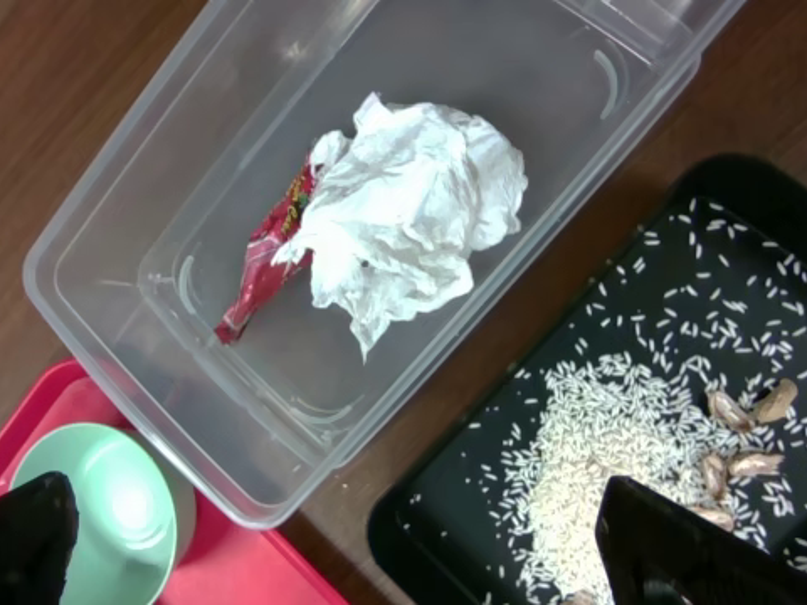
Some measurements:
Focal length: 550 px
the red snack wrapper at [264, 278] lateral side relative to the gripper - left
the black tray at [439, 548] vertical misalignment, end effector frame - down: 18.9cm
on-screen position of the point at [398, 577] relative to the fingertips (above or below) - below
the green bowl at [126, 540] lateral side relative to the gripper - left
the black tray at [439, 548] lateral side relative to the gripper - right
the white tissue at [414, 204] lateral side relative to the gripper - right
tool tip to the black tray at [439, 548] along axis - 15.4cm
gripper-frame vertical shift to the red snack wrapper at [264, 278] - down: 5.3cm
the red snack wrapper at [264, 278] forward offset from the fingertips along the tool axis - 23.3cm
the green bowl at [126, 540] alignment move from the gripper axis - left: 13.5cm and down: 21.3cm
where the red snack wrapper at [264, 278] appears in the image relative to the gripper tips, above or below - above
